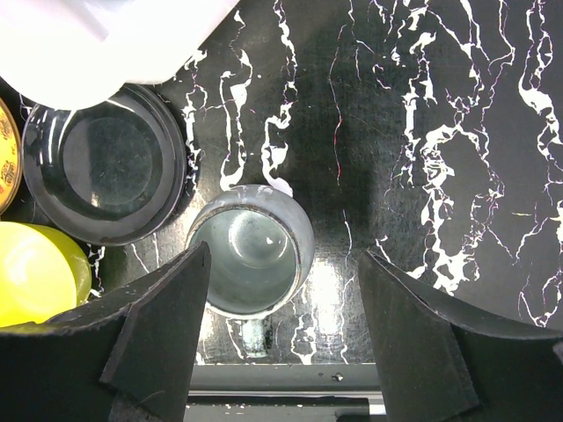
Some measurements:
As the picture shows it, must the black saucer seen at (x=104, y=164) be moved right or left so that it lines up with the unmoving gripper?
right
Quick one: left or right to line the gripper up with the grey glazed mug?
left
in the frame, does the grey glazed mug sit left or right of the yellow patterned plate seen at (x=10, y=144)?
right
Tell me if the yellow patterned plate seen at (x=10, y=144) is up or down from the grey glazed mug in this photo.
up
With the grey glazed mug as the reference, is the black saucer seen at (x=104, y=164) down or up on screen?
up
